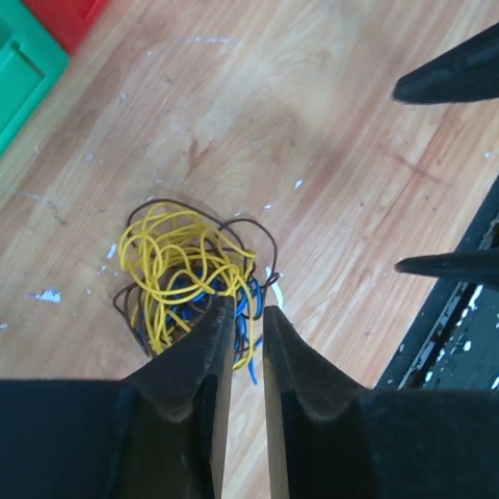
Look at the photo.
viewer distance to the red bin at column 64, row 28 = 20.6 centimetres.
lateral move to align with the red bin at column 64, row 28 = 8.7 centimetres left.
